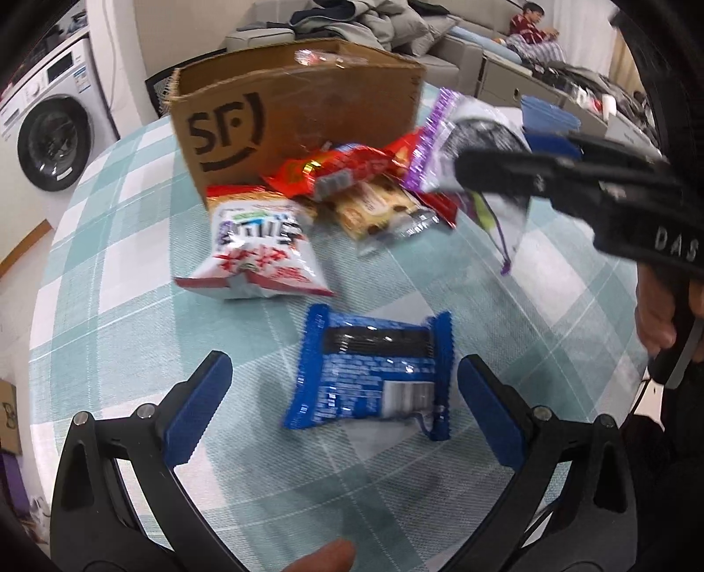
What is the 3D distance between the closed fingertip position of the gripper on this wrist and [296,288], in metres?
0.05

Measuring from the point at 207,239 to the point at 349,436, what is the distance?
198 mm

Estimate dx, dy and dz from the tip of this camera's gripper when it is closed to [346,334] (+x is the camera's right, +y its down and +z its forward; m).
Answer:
(0.001, -0.004, 0.012)

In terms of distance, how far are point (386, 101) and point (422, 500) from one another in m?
0.31

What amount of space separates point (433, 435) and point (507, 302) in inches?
5.03

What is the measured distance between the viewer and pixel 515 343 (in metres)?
0.17

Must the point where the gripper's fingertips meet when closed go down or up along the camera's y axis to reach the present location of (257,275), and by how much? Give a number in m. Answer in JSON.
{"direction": "up", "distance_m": 0.035}

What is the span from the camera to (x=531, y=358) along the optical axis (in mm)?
165

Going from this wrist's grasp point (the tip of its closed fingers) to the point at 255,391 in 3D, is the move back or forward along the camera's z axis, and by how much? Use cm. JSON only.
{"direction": "forward", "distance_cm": 2.2}

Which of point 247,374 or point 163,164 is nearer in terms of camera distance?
point 247,374

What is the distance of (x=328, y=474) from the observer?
125 mm

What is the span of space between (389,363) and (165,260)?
209 mm

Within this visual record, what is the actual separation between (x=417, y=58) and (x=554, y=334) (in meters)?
1.83

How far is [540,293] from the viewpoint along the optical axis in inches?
7.79

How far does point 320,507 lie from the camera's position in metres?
0.11

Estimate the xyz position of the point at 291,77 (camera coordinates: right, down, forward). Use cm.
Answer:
(-4.0, -15.0, 16.1)

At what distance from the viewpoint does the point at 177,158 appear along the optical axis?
12.23 inches

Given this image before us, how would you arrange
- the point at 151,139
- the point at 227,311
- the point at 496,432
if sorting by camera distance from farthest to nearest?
the point at 151,139
the point at 227,311
the point at 496,432

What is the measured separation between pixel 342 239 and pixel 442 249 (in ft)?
0.28

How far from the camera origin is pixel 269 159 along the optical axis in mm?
214

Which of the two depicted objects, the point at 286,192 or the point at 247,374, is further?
the point at 286,192

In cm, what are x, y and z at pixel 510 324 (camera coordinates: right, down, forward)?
(13.1, 3.8, 18.2)

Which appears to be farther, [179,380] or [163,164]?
[163,164]

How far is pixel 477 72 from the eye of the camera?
4.531 ft

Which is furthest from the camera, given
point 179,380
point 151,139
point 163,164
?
point 151,139

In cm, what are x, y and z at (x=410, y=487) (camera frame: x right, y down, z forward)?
(3.9, 12.4, 12.0)

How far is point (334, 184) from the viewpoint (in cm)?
19.6
